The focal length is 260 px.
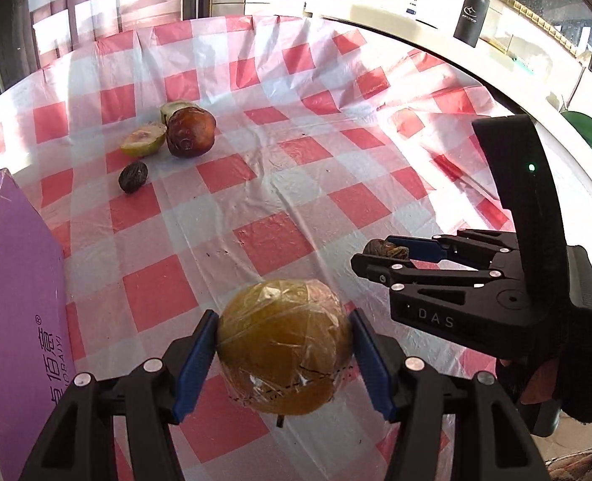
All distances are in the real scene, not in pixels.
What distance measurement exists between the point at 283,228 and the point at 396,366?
7.34 inches

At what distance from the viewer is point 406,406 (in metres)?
0.059

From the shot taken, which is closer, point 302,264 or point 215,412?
point 215,412

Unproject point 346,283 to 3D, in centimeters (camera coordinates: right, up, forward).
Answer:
(4.4, -3.8, 22.2)

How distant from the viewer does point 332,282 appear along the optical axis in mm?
221

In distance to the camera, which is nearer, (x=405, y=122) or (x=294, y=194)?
(x=294, y=194)

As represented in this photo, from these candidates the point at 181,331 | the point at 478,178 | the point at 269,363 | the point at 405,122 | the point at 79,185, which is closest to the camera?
the point at 269,363

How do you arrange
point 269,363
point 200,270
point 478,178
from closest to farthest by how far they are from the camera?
point 269,363, point 200,270, point 478,178

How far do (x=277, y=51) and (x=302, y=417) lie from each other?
0.520m

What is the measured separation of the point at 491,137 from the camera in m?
0.076

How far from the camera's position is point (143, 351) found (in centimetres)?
15.9

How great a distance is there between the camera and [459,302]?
0.105 metres

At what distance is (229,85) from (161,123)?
0.513 ft

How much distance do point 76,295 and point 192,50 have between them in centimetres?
37.0

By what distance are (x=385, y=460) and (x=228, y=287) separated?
192 mm

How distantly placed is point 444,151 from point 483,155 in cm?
7.1

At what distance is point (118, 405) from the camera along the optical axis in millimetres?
53

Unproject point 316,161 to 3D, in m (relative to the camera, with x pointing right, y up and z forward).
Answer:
(0.026, 0.101, 0.321)

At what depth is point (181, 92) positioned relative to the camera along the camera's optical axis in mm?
334

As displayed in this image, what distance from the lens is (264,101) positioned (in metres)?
0.405

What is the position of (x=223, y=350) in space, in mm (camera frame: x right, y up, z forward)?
(-29, -44, 95)

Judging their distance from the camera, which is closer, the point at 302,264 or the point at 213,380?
the point at 213,380

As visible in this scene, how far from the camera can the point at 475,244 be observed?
15.3cm
